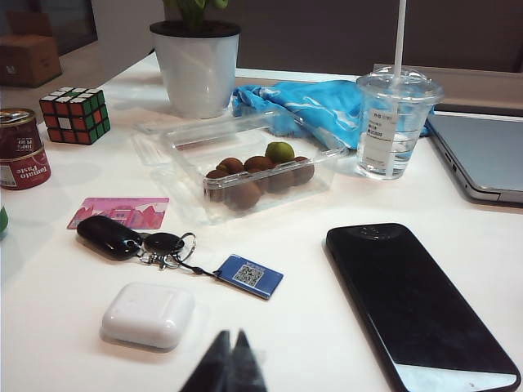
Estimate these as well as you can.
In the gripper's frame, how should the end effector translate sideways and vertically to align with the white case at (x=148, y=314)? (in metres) Shift 0.070 m left and 0.104 m down.
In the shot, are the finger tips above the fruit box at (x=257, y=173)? No.
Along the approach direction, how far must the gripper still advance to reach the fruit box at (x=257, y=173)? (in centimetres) About 24.0 cm along the axis.
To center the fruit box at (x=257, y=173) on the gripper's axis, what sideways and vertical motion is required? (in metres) It's 0.003 m left and 0.065 m down.
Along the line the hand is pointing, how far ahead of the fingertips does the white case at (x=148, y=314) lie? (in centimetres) 10.9 cm along the approach axis.
